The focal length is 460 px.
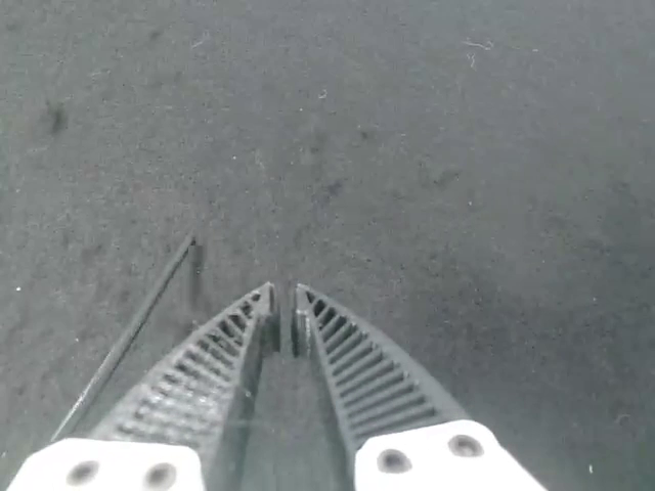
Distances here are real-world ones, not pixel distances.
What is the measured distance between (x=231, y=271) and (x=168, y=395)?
0.430 feet

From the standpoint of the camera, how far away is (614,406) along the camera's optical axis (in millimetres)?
176

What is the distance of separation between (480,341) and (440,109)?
12.7cm

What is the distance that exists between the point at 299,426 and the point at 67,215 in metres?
0.164

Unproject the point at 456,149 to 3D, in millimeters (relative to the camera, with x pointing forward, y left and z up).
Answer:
(239, -69, 45)

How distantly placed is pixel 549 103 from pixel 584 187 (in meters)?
0.053

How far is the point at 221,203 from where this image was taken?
239 mm

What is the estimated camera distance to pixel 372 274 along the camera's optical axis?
211 millimetres

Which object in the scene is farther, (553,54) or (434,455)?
(553,54)

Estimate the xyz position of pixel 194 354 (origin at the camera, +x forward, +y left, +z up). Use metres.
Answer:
(0.101, 0.027, -0.025)

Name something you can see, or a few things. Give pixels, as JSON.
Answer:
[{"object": "thin dark wire", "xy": [124, 343]}]

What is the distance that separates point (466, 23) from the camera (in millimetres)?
280

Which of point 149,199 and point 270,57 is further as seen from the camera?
point 270,57

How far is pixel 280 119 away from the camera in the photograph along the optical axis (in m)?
0.261

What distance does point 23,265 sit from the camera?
9.23 inches

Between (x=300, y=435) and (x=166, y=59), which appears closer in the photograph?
(x=300, y=435)

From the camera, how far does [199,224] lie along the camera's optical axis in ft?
0.768

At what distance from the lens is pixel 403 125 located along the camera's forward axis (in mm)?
250
